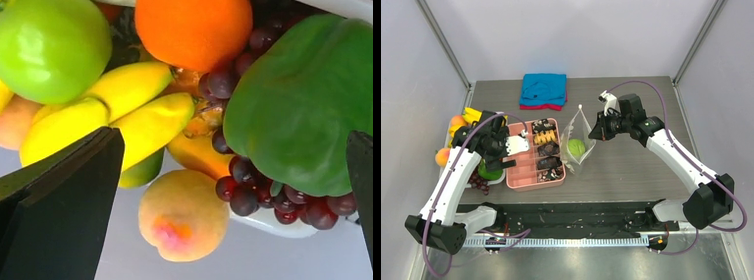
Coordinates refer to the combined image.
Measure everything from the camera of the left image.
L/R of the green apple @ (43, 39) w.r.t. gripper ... left
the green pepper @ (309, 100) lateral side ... right
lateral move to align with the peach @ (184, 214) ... left: 1.7 inches
